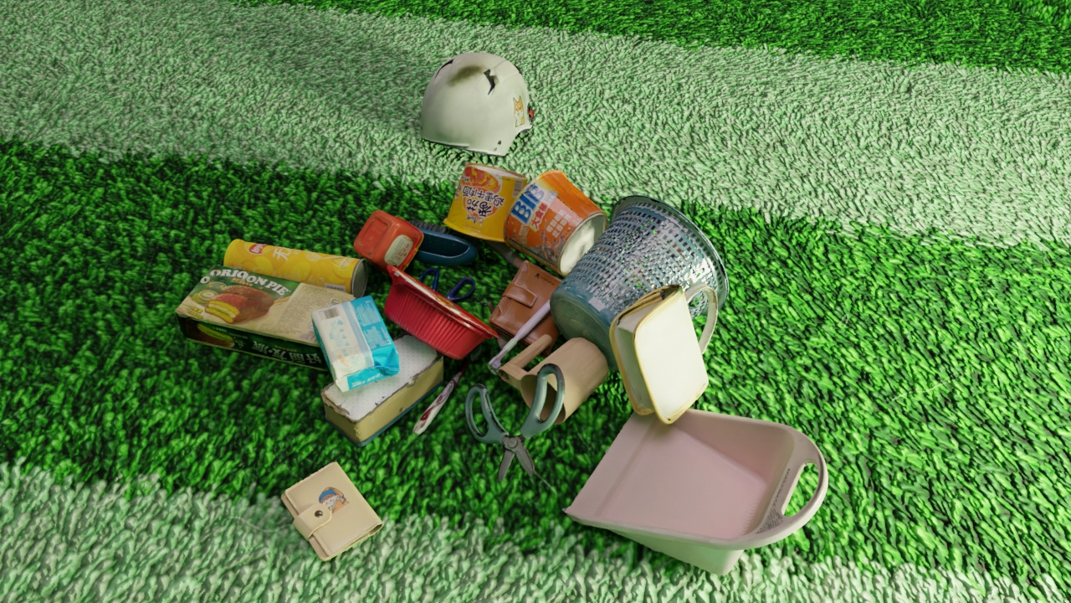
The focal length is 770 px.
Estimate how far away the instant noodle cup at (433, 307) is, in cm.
110.8
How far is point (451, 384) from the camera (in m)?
1.10
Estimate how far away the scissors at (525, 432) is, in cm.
101.9
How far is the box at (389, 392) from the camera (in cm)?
107.1
